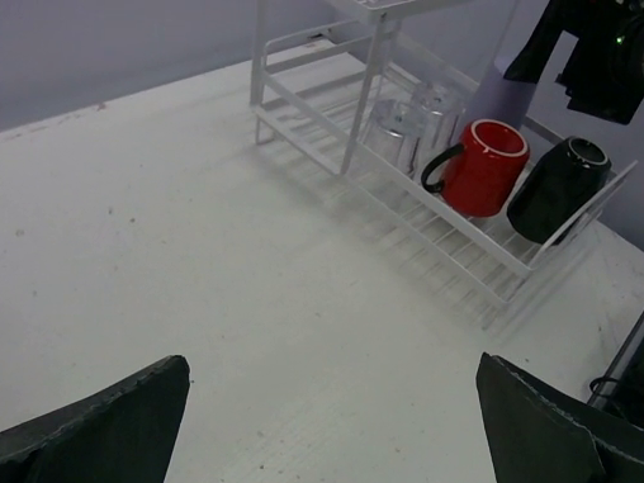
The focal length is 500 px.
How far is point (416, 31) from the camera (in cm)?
83.4
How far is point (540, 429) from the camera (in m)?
0.107
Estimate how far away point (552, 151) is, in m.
0.559
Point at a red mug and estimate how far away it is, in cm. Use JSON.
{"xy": [489, 157], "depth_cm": 55.0}
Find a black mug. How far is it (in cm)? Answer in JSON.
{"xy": [568, 176], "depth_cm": 54.2}
